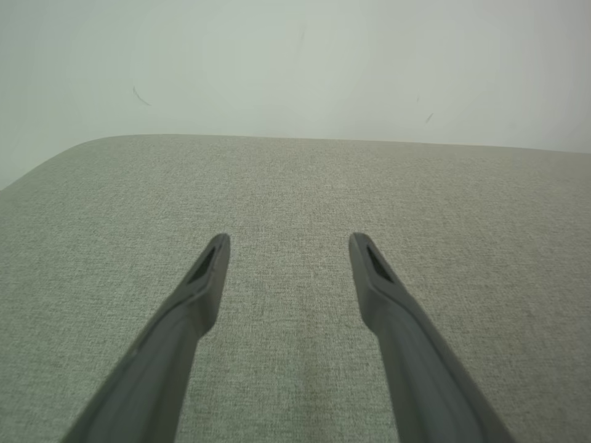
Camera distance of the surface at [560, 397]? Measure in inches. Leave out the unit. 5.9
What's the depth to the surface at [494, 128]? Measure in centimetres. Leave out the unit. 60.1
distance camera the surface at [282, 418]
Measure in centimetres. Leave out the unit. 14.0
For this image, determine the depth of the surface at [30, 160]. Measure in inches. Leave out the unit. 23.4
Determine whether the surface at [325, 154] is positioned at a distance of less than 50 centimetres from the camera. Yep.
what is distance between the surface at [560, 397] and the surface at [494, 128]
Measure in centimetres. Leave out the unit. 58.3
